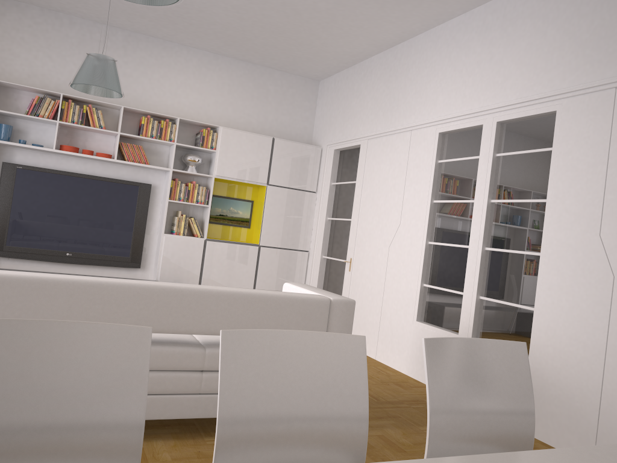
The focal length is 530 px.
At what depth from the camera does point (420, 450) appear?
129 inches

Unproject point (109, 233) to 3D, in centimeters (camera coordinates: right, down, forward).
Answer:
(-244, 16, 656)

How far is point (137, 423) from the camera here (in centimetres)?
133

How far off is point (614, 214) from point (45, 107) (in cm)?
577

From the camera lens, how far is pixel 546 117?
410 cm

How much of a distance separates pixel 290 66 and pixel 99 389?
653cm

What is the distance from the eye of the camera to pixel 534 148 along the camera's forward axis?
164 inches

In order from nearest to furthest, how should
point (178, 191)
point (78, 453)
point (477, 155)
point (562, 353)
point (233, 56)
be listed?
point (78, 453) → point (562, 353) → point (477, 155) → point (178, 191) → point (233, 56)

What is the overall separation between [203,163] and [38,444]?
6.04 m

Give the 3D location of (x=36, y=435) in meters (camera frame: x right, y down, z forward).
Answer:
(-0.64, 0.51, 1.26)

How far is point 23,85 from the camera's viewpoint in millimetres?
6272

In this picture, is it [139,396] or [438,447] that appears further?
[438,447]

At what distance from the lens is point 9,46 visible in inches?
244

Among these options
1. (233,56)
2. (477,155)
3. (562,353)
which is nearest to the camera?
(562,353)

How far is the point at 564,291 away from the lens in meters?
3.72

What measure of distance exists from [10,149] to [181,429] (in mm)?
4537

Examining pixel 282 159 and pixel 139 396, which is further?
pixel 282 159

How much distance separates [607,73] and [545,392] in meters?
2.24

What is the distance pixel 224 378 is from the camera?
4.78 feet

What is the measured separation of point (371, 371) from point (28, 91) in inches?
196

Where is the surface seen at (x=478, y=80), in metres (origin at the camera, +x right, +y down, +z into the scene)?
(1.52, -1.25, 4.79)

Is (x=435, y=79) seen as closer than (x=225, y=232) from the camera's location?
Yes

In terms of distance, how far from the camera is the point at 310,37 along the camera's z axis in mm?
6203
